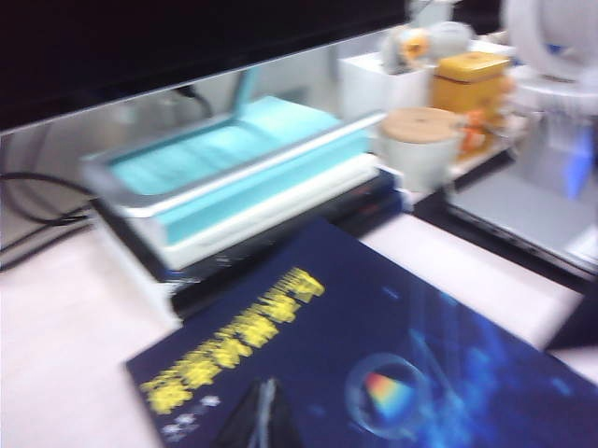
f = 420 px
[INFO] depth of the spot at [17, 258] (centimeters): 47
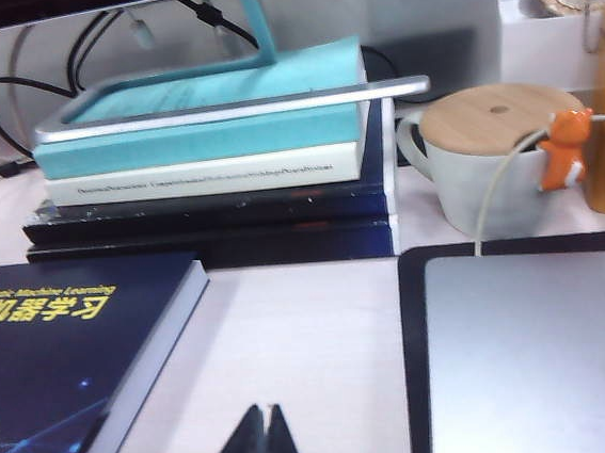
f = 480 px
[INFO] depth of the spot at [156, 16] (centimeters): 51
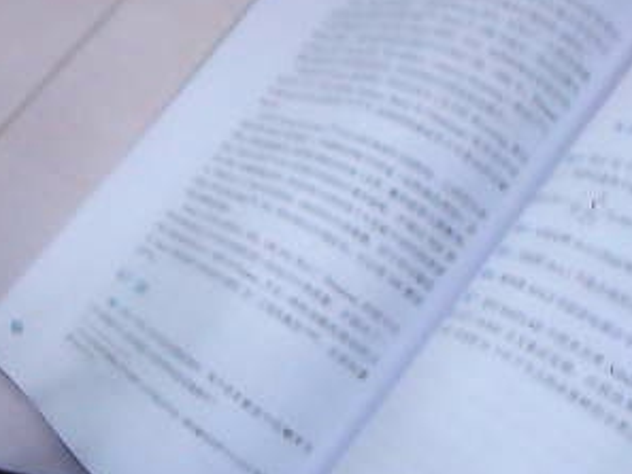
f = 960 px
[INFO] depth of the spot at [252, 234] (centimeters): 32
